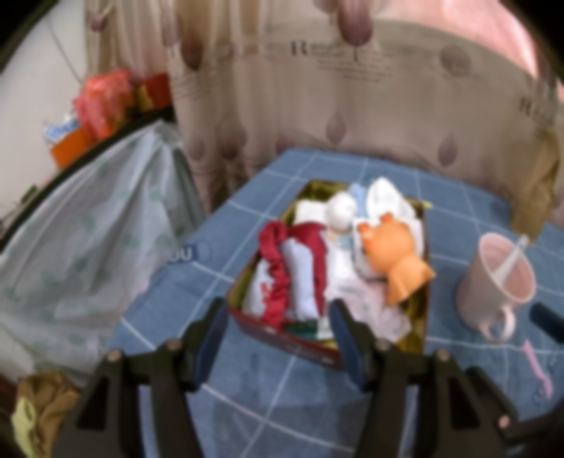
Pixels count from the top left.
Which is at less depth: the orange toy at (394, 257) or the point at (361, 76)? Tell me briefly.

the orange toy at (394, 257)

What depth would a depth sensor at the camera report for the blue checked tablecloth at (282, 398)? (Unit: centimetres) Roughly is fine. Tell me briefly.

Roughly 15 centimetres.

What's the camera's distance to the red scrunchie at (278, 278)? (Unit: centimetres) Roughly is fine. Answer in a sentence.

That's 20 centimetres.

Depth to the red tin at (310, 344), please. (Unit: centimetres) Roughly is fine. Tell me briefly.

Roughly 15 centimetres.

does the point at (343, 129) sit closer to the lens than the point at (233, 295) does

no

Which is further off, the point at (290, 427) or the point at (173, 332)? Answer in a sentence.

The point at (173, 332) is further.

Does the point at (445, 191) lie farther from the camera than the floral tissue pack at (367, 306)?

yes

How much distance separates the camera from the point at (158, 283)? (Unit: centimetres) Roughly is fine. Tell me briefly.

25 centimetres or so.

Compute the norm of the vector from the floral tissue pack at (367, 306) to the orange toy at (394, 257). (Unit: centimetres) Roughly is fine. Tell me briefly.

Close to 5 centimetres.

